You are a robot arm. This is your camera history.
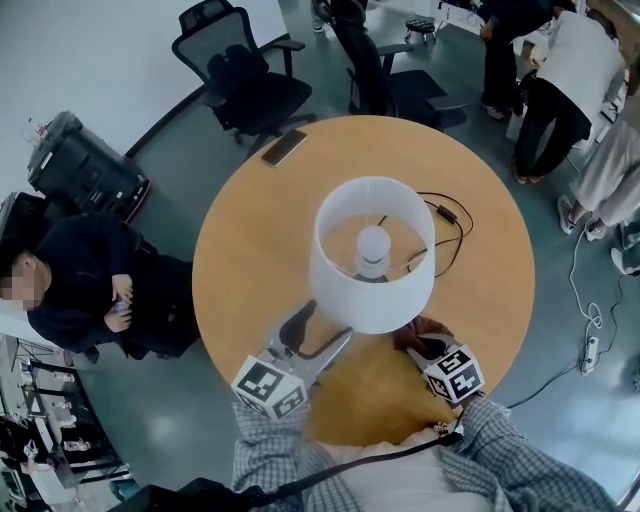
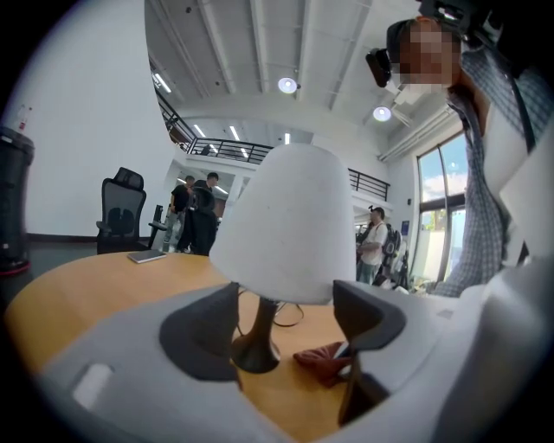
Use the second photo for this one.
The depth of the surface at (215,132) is 4.24 meters.
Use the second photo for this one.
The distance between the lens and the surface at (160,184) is 2.04 meters.
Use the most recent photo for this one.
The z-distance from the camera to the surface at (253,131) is 4.11 meters.
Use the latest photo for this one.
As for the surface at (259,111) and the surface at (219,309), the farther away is the surface at (259,111).
